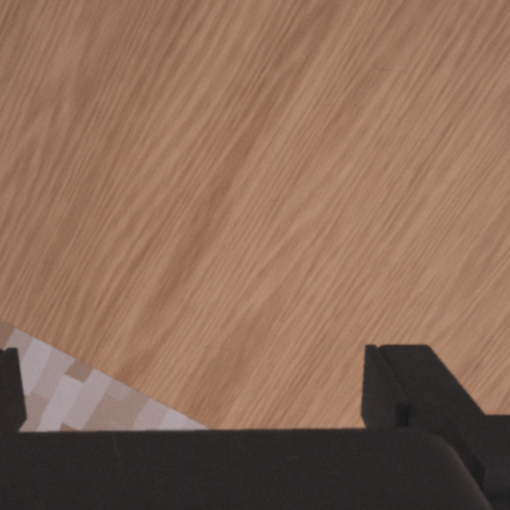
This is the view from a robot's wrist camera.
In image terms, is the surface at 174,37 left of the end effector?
yes
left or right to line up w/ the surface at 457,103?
That's right.
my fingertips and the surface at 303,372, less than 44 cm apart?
yes
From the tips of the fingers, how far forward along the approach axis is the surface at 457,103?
Something like 15.6 cm.
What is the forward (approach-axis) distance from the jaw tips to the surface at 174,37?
That'd be 15.8 cm.
